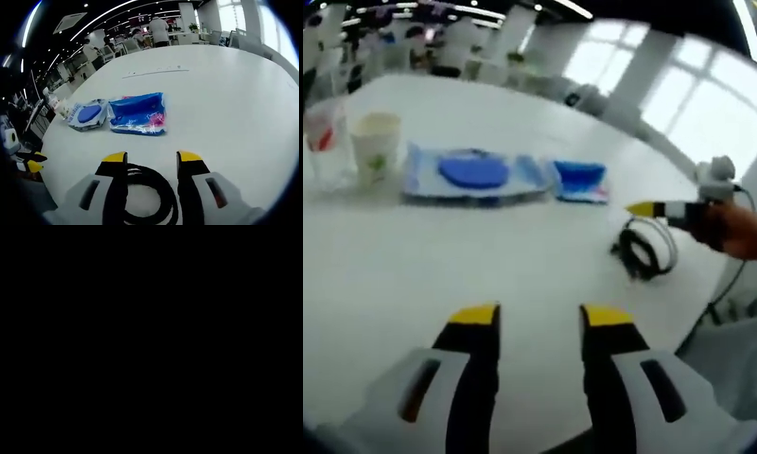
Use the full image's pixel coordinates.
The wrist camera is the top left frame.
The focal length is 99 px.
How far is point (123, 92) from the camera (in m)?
0.33
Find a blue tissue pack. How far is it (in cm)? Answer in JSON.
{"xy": [138, 113], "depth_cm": 21.5}
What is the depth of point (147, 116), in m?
0.20
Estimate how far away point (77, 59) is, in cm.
375.0
